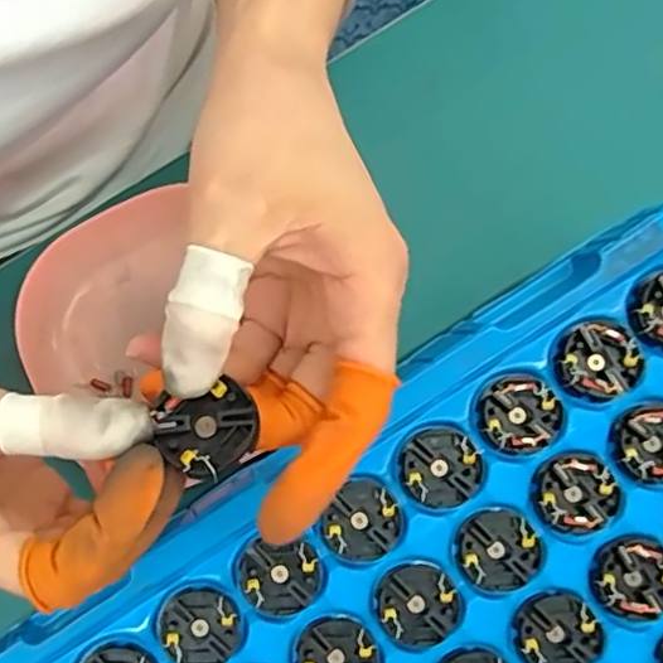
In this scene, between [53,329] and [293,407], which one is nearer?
[293,407]

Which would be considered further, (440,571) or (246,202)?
(440,571)

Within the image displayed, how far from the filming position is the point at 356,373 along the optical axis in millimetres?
212

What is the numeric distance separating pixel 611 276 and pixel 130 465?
0.21 metres

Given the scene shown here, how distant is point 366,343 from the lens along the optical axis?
21.2 centimetres

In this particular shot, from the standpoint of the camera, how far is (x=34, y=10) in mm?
244

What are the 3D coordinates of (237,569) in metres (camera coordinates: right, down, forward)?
(-0.038, 0.096, 0.280)

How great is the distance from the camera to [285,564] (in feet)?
0.93

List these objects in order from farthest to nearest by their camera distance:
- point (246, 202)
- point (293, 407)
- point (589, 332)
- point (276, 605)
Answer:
point (589, 332) > point (276, 605) > point (293, 407) > point (246, 202)

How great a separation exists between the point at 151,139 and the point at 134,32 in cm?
14.5

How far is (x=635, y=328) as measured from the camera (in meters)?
0.32

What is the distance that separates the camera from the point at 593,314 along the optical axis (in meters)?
0.32

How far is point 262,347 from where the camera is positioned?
25.4cm

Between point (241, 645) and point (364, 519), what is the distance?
7.0cm

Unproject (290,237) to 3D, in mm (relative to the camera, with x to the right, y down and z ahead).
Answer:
(-13, -25, 210)

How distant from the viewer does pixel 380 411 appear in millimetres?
216

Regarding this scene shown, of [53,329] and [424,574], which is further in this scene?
[53,329]

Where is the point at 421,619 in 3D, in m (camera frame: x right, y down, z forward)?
(0.034, 0.114, 0.284)

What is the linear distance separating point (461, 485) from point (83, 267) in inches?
8.00

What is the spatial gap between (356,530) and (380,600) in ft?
0.10

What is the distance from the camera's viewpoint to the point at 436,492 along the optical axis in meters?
0.30

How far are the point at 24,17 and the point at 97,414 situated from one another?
13.6 centimetres

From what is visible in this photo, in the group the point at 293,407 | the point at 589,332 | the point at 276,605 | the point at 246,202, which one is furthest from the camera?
the point at 589,332
